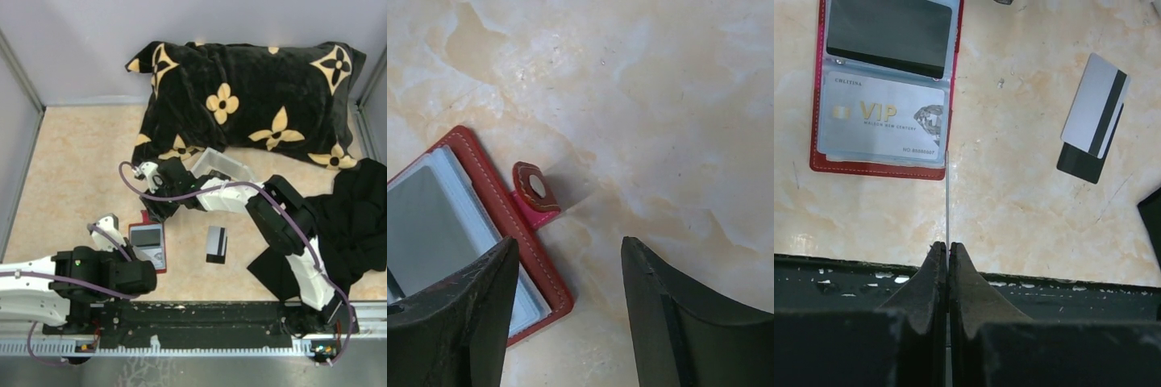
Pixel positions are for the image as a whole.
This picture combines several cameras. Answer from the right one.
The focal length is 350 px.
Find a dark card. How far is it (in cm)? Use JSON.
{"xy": [890, 32], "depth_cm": 24.7}
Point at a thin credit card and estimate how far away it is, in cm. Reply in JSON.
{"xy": [946, 206], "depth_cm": 29.1}
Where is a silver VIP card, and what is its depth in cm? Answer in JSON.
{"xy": [886, 121], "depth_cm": 25.8}
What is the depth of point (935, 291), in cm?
8.6
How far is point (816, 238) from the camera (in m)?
0.264
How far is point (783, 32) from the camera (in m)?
0.233
